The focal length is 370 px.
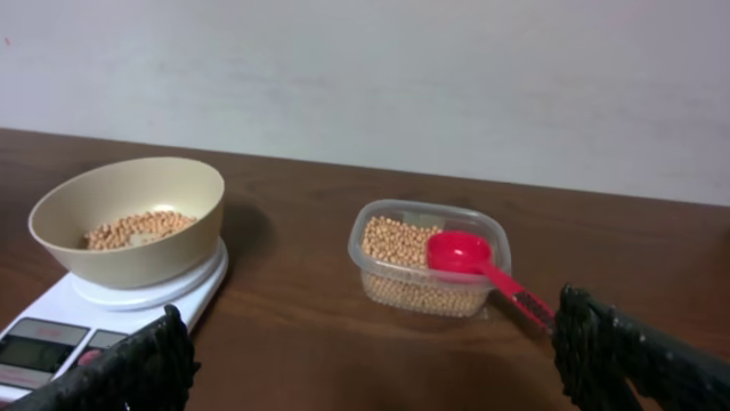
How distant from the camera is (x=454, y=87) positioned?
1.859 feet

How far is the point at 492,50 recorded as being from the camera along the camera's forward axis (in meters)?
0.533

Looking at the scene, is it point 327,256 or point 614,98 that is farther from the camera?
point 614,98

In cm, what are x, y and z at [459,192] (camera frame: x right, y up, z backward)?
(15.8, 1.8, -60.1)

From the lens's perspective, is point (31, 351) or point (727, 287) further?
point (727, 287)

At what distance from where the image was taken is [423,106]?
23.15 inches

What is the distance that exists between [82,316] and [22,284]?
12.4 cm

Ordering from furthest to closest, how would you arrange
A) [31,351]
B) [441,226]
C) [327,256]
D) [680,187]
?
[680,187] > [327,256] > [441,226] > [31,351]

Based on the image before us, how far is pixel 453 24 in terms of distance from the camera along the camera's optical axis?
0.523 m

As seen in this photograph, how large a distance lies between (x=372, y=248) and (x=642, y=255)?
37.8 centimetres

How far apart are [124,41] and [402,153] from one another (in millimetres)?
491

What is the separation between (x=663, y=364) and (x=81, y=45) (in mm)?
810

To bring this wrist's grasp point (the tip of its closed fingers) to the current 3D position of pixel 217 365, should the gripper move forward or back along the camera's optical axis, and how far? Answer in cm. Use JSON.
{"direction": "forward", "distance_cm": 23.1}

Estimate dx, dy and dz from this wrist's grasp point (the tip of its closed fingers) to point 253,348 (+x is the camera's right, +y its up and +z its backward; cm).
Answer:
(-10.0, -10.0, -24.8)

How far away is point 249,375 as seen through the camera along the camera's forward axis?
320mm

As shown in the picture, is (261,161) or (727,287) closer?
(727,287)

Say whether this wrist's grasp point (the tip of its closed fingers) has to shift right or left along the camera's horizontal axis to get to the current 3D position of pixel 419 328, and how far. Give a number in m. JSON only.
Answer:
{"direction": "right", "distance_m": 0.058}

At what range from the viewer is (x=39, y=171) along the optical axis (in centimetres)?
59.0

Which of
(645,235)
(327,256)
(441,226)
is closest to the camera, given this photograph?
(441,226)

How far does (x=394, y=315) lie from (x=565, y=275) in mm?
225

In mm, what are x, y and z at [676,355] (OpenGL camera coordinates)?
(54, -26, -63)

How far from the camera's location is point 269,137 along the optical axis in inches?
25.70

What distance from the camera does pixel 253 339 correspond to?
351 mm

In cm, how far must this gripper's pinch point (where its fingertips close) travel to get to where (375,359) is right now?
26.8

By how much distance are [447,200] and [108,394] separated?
545 millimetres

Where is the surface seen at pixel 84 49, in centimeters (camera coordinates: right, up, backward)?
(-46.4, 25.8, -61.4)

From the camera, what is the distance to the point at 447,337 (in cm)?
36.3
